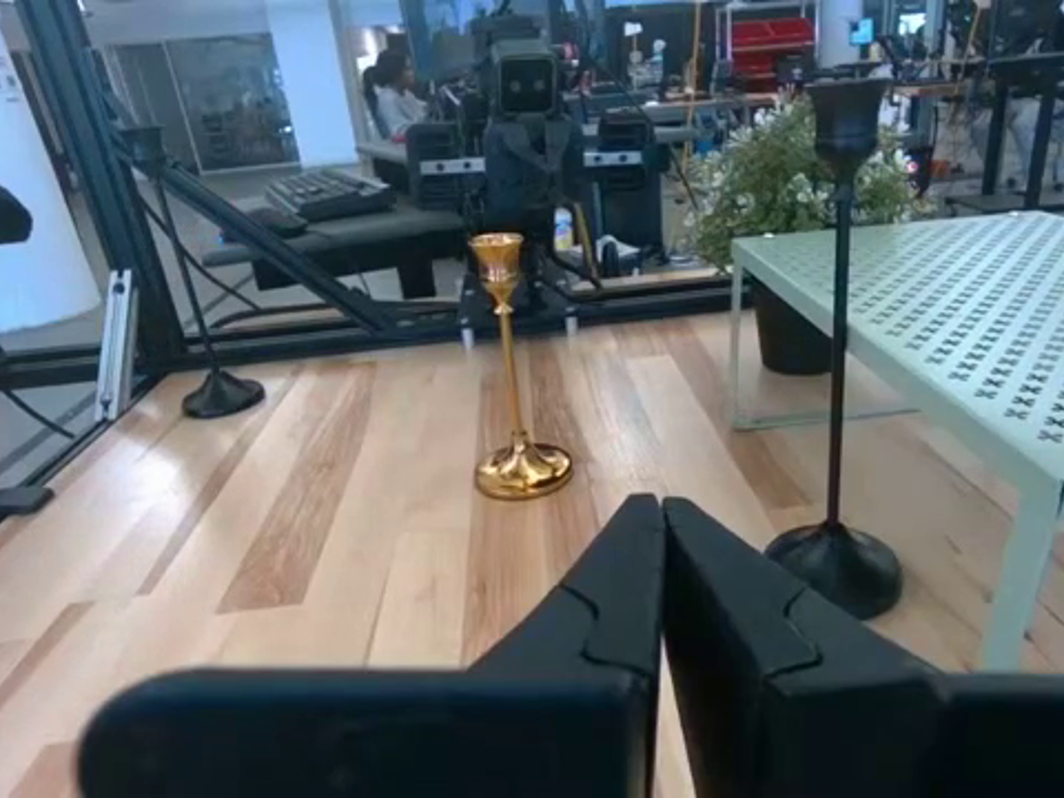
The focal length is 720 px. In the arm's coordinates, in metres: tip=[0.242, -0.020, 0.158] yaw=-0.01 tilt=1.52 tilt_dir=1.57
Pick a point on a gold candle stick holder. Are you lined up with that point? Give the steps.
Gold candle stick holder: at (526, 468)
Where the gripper would land if lowered vertically: below the image
Error right in the image ≈ -0.066 m
Error up in the image ≈ 0.322 m
Image right, in the arm's axes = (cos(yaw), sin(yaw)) = (cos(-0.01), sin(-0.01)) = (1.000, -0.010)
Image up, in the arm's axes = (-sin(yaw), cos(yaw)) = (0.010, 1.000)
Move = error right × image right + error up × image up = -0.066 × (1.000, -0.010) + 0.322 × (0.010, 1.000) = (-0.063, 0.323) m
Target = tip + move = (0.242, -0.020) + (-0.063, 0.323) = (0.179, 0.303) m
Length of the move = √((-0.063)² + 0.323²) = 0.329 m
Lined up (within 0.02 m)? 0.329 ≥ 0.02, so no
